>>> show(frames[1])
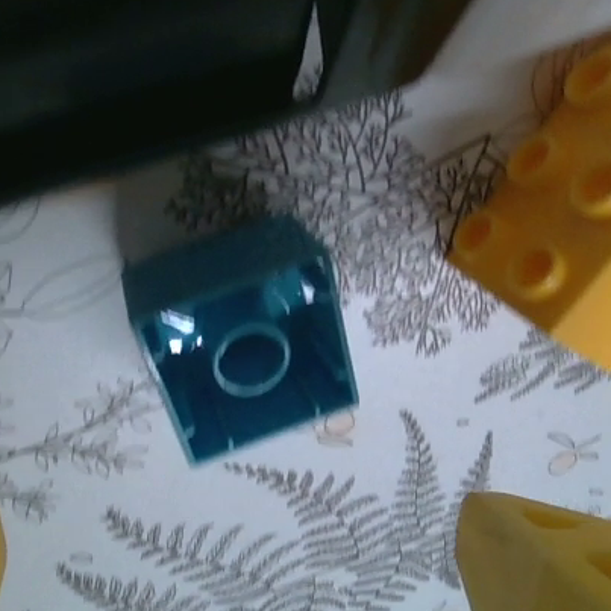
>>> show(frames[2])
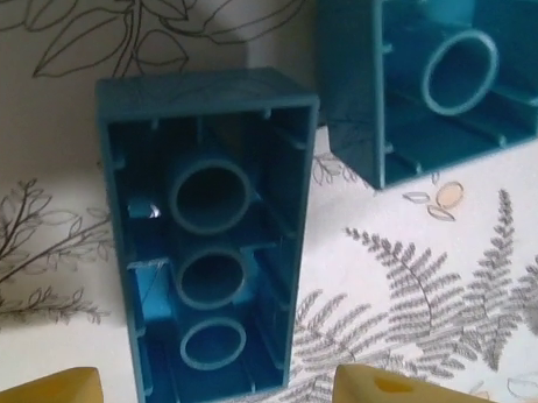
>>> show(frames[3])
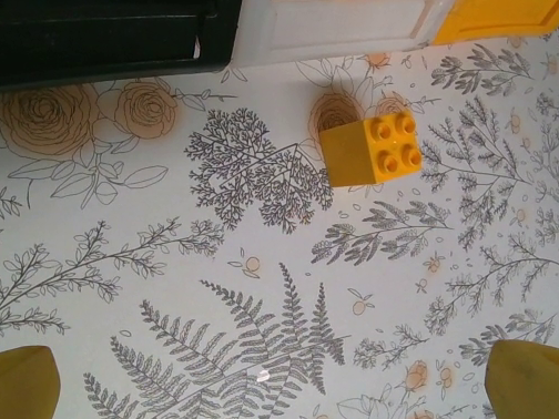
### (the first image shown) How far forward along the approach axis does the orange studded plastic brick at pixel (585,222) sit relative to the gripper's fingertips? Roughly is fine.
Around 2 cm forward.

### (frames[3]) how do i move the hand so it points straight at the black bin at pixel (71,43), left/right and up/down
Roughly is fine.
6 cm to the left and 6 cm up, roughly.

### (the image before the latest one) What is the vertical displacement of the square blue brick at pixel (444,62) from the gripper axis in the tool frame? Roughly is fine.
6 cm up.

